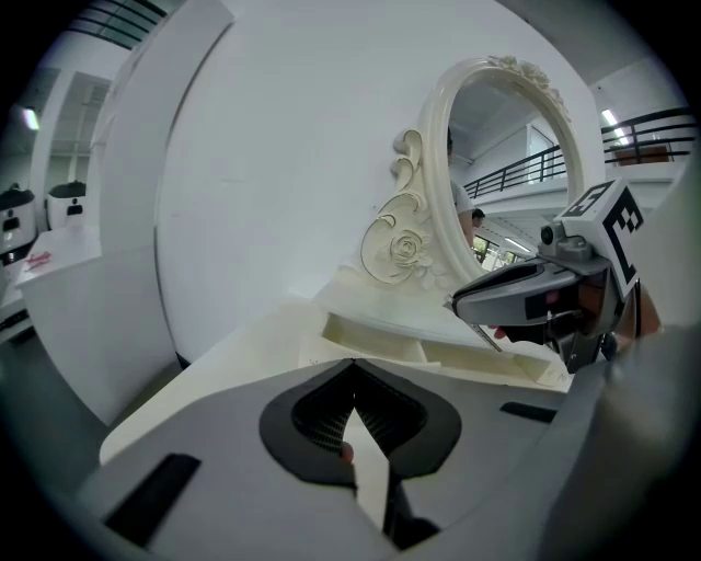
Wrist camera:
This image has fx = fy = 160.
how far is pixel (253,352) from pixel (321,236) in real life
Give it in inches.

About 10.4 in apart.

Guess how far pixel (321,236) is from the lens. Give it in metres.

Somewhere near 0.358 m.

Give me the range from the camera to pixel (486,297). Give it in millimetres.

Close to 109 mm.

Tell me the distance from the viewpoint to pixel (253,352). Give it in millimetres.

I'd say 209 mm.

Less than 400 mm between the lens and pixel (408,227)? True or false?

True

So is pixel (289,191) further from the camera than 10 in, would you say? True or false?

True

